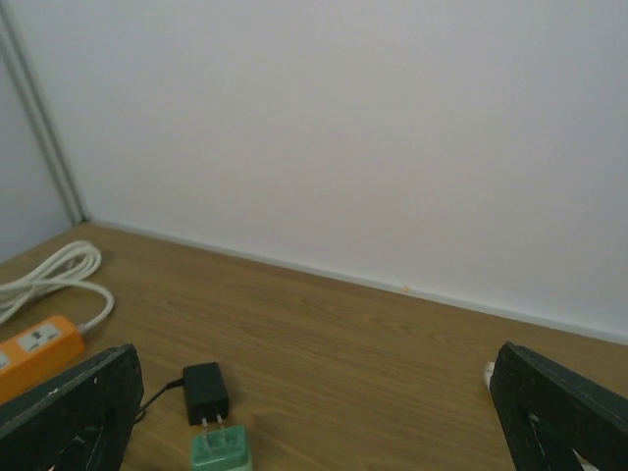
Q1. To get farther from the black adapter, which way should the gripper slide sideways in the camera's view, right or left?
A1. right

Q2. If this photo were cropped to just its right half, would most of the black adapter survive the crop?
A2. no

